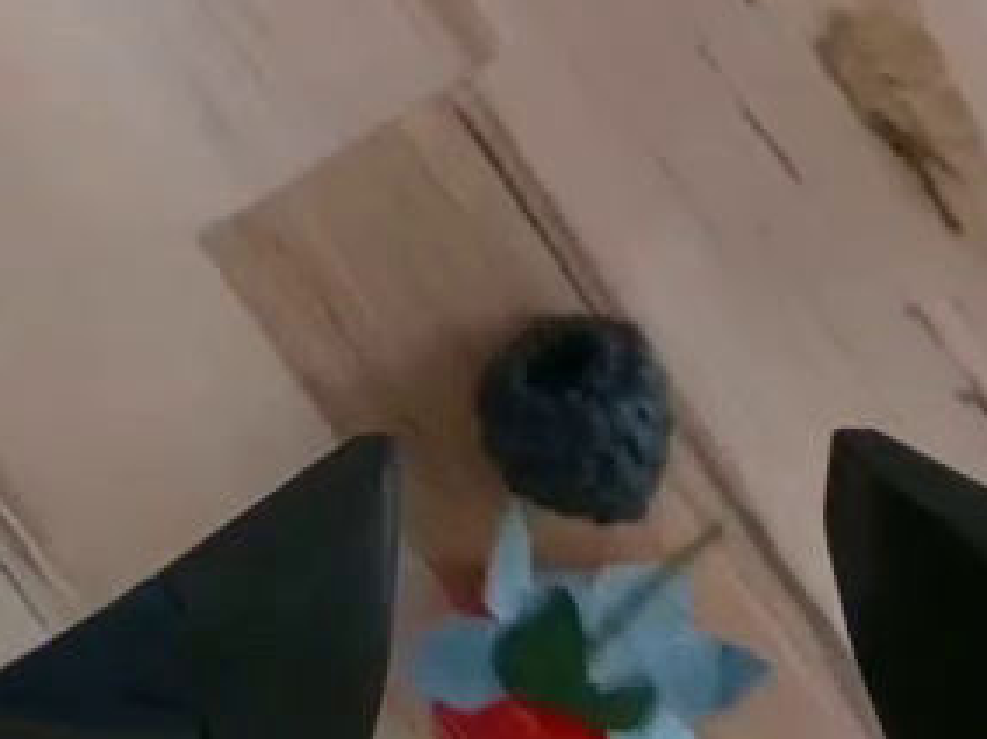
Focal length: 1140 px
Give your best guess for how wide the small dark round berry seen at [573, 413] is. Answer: Close to 2 centimetres.
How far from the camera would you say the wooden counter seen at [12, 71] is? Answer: It's 13 centimetres away.
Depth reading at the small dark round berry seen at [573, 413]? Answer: Close to 13 centimetres.
